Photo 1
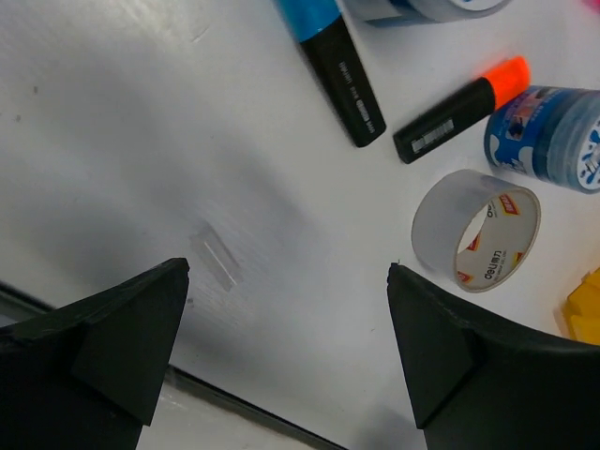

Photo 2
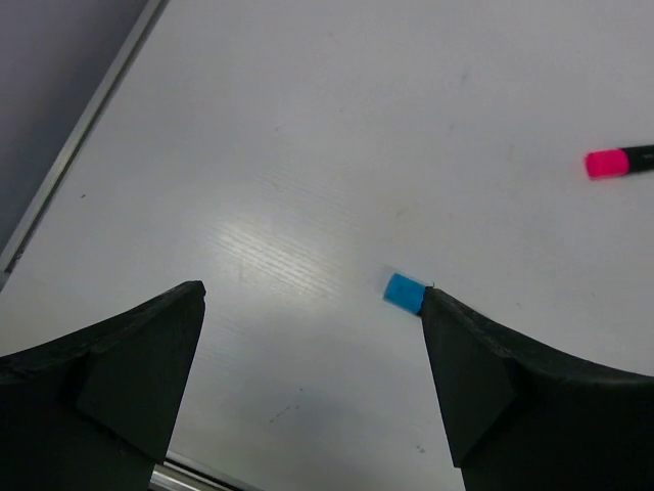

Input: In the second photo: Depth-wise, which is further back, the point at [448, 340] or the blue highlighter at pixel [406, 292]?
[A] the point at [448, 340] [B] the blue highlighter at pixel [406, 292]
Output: [B] the blue highlighter at pixel [406, 292]
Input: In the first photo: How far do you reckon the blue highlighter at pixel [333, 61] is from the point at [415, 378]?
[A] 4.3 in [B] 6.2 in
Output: [B] 6.2 in
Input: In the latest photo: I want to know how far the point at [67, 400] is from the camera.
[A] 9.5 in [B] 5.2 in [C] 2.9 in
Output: [C] 2.9 in
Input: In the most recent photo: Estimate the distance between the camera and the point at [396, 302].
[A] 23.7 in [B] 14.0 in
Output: [B] 14.0 in
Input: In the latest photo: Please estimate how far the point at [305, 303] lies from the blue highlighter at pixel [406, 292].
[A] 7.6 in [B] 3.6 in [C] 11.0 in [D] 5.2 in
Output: [B] 3.6 in
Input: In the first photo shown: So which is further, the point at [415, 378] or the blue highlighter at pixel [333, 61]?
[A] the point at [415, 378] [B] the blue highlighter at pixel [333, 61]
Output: [B] the blue highlighter at pixel [333, 61]
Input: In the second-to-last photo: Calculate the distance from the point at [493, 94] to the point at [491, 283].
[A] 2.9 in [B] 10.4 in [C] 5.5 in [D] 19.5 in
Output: [C] 5.5 in
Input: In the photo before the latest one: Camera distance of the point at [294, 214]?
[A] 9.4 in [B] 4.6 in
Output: [A] 9.4 in
